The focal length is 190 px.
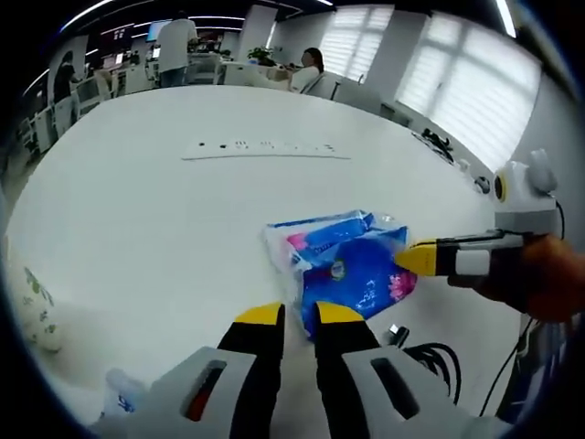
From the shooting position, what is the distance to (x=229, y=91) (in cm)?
53.5

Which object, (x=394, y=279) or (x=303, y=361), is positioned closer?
(x=303, y=361)

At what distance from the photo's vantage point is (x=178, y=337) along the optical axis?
9.2 centimetres

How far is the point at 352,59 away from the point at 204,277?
13.003 ft

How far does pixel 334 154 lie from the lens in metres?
0.342

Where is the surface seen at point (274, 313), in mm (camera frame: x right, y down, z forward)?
(-13, 51, 95)

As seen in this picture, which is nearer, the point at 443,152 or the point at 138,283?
the point at 138,283

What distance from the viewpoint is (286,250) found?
0.524 feet

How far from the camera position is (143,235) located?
0.131m

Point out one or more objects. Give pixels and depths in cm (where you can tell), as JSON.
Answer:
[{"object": "black cable", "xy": [430, 358]}, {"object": "white power strip", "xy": [256, 149], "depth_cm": 27.8}, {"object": "blue tissue packet", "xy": [345, 266], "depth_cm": 15.6}, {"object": "white table", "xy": [138, 211], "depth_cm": 14.5}, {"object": "white patterned cup", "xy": [32, 306]}]

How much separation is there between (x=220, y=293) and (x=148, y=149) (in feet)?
0.811

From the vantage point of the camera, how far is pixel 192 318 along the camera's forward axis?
0.105m

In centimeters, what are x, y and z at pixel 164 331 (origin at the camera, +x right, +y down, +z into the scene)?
(-9.1, 7.7, 9.1)

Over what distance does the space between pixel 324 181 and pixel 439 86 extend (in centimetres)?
263.7

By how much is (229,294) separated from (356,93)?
1774 millimetres

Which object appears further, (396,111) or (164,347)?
(396,111)

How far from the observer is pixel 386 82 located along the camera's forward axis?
2147 mm

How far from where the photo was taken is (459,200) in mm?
455
